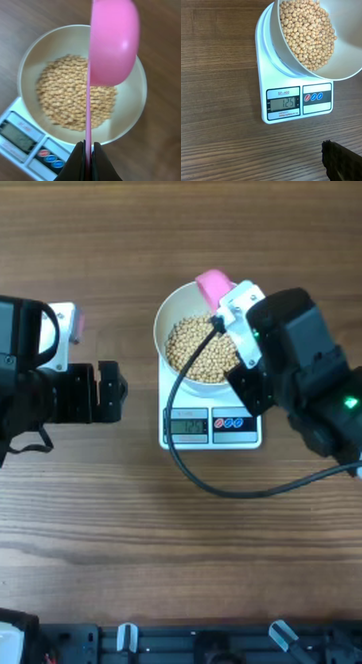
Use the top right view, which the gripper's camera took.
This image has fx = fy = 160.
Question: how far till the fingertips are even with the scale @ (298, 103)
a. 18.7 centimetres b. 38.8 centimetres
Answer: a

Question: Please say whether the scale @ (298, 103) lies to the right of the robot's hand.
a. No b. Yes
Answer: b

